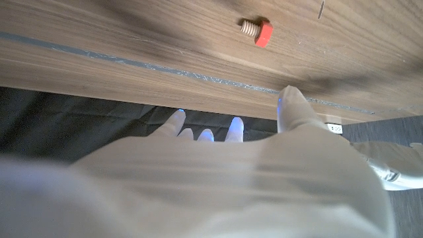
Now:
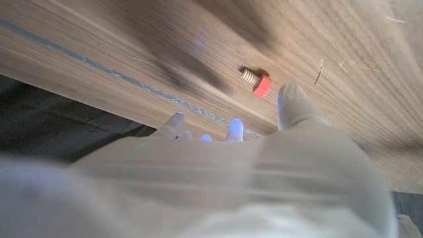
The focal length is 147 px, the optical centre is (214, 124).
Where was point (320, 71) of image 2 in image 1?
[322, 1]
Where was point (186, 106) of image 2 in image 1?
[191, 76]
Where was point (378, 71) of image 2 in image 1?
out of view
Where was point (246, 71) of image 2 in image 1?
[245, 23]
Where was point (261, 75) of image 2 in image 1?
[261, 23]
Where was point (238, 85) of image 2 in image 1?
[239, 41]
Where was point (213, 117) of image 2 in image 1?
[219, 81]
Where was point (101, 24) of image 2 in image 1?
[95, 11]
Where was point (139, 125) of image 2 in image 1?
[152, 107]
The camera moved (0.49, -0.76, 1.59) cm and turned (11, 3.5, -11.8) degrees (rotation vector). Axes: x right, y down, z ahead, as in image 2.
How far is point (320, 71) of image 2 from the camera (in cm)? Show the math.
Match in image 1: (322, 1)
Lens distortion: small, but non-square pixels can throw off triangulation
Estimated depth ≈ 15.8 cm
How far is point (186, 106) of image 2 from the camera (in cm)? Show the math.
Match in image 1: (191, 76)
Lens distortion: small, but non-square pixels can throw off triangulation
Estimated depth ≈ 30.0 cm
